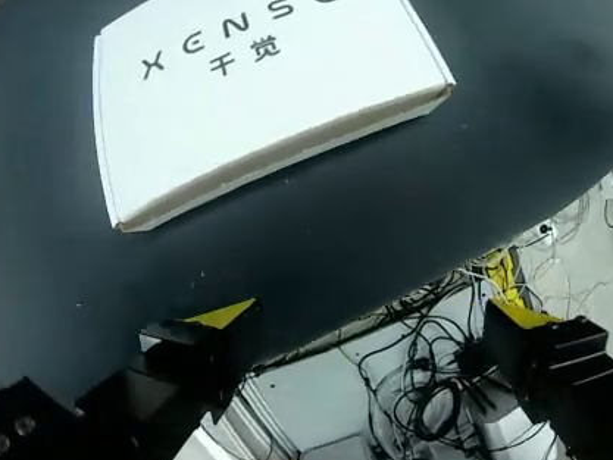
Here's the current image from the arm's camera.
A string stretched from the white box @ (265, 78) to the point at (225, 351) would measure 12cm.
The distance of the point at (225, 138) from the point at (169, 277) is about 10cm.
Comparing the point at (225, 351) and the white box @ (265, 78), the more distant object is the white box @ (265, 78).
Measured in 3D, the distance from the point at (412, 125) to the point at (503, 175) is 7cm.
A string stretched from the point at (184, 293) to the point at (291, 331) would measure 7cm.
